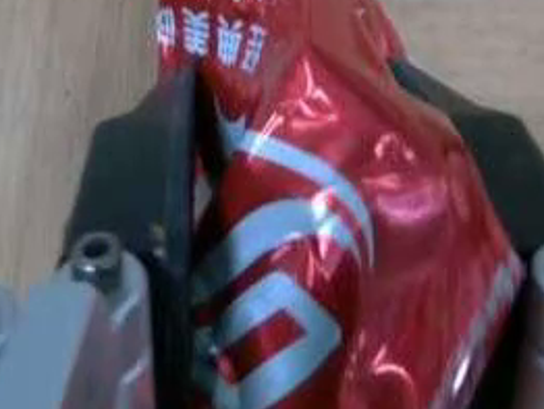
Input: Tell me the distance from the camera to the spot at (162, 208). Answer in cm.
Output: 9.9
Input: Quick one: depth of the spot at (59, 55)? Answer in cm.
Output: 18.2
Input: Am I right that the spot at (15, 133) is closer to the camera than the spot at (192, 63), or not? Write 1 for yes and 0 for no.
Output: 0
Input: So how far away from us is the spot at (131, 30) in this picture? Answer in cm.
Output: 18.2
